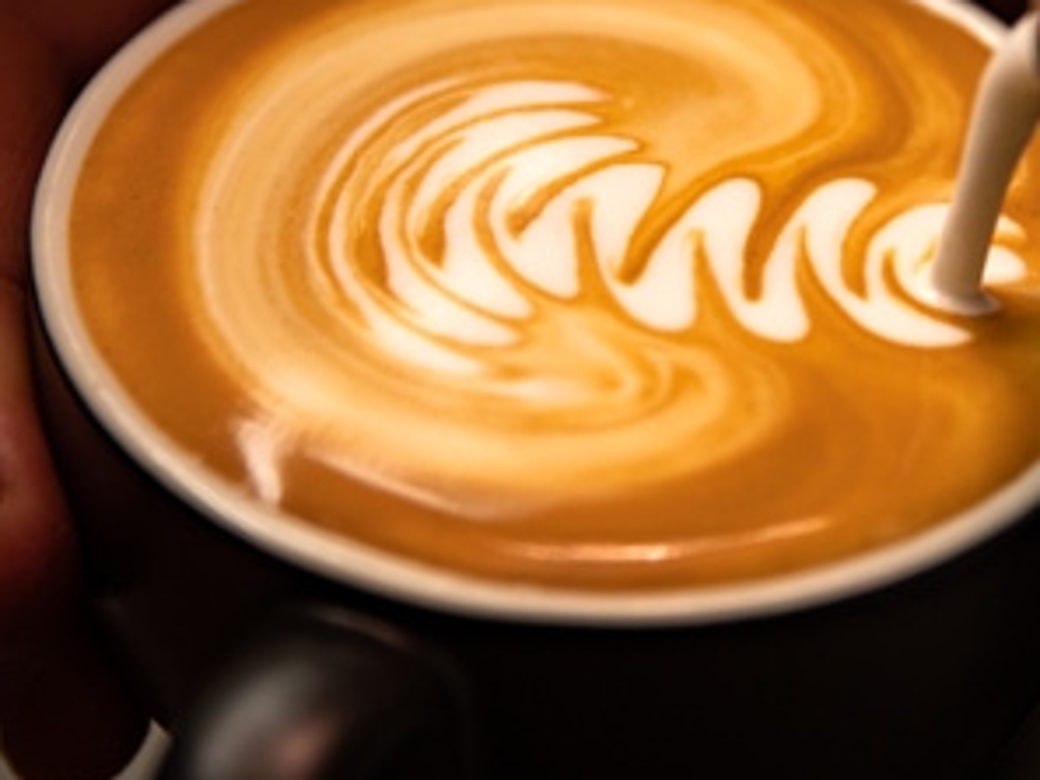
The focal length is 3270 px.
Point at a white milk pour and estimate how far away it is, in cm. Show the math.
Location: (989, 166)
Opposite edges: (950, 309), (1031, 15)
Size in the image = √((1031 - 950)² + (309 - 15)²) = 305 px
Actual size ≈ 2.6 cm
Distance from the camera = focal length × actual size / size in the image = 3270 × 2.6 / 305 = 27.9 cm
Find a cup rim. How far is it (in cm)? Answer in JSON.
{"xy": [516, 592], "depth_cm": 25.4}
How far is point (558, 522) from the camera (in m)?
0.263
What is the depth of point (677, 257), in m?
0.296
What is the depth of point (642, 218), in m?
0.300
